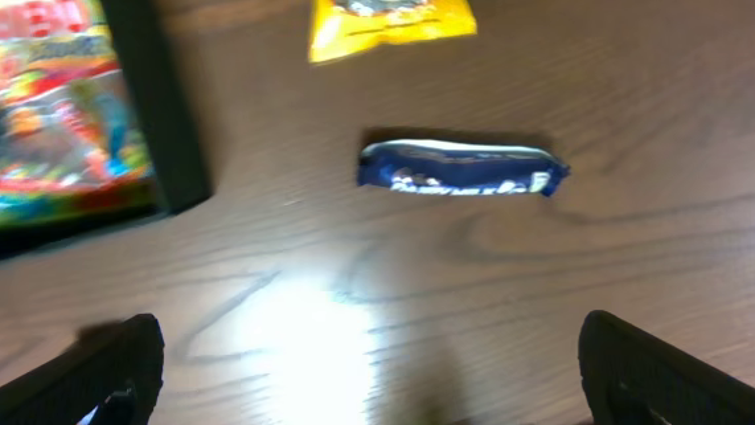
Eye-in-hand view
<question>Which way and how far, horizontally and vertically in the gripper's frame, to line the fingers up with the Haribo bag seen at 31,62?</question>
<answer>20.1 centimeters left, then 3.4 centimeters up</answer>
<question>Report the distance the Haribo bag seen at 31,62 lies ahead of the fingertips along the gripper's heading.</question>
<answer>18.9 centimeters</answer>
